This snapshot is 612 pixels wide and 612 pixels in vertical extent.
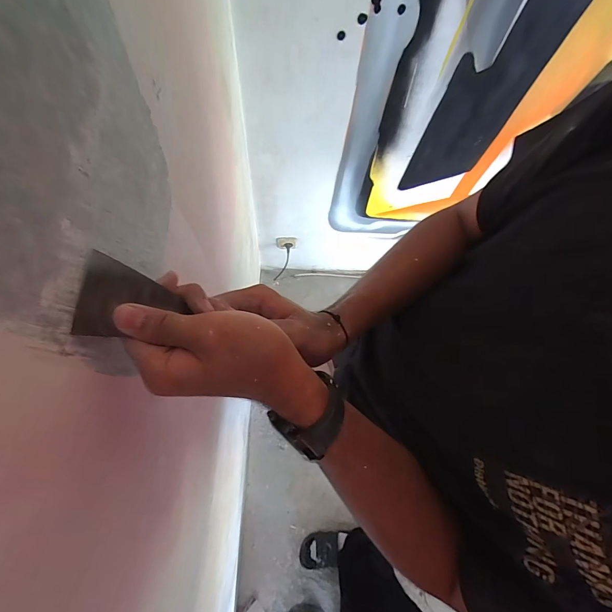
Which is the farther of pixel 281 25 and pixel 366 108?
pixel 366 108

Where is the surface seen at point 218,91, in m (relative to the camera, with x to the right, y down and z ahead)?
(-0.170, -0.412, 0.624)

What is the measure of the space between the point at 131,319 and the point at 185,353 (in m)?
0.040

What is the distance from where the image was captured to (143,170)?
0.839 feet

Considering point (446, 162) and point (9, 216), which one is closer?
point (9, 216)

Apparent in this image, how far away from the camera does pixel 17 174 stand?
13.4 cm

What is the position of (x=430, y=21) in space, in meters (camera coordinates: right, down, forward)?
(0.232, -0.535, 0.622)

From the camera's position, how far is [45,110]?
0.148 metres

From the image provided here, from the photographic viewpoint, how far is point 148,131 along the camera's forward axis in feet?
0.855

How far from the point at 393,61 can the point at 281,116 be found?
0.874 ft

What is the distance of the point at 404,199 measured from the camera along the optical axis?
1124 mm

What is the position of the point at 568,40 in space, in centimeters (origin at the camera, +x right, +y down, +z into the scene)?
(51.1, -52.0, 65.7)

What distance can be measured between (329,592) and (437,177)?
1534mm

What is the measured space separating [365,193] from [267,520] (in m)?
1.277

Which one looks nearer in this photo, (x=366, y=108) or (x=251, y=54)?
(x=251, y=54)

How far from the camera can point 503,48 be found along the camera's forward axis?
669 millimetres

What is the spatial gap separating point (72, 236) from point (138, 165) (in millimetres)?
101

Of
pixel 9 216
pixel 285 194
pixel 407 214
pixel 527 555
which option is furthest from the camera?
pixel 407 214

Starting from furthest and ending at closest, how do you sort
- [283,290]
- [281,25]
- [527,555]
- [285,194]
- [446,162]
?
1. [283,290]
2. [285,194]
3. [446,162]
4. [281,25]
5. [527,555]

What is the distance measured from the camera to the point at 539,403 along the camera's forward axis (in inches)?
8.44

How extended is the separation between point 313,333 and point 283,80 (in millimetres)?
645

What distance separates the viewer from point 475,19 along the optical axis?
622mm

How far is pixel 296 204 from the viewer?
1143 mm
